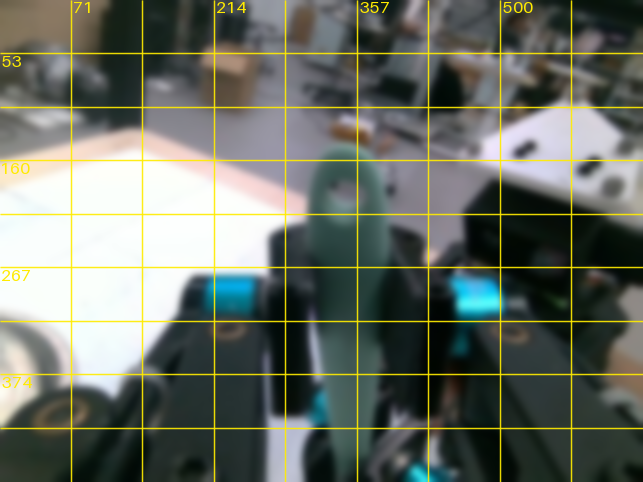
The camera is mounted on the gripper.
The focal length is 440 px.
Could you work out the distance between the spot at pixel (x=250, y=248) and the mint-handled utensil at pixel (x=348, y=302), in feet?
1.2 feet
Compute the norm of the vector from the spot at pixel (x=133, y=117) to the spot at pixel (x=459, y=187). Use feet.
6.7 feet
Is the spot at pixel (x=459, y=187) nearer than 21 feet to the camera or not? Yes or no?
yes
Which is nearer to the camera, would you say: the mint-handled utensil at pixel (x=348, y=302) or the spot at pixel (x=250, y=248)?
the mint-handled utensil at pixel (x=348, y=302)
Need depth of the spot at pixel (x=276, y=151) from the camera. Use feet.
8.1 feet
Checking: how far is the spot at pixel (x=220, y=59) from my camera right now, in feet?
8.9 feet
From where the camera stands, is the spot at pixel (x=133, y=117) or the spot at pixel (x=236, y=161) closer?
the spot at pixel (x=133, y=117)
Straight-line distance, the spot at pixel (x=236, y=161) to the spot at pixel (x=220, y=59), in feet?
3.0 feet
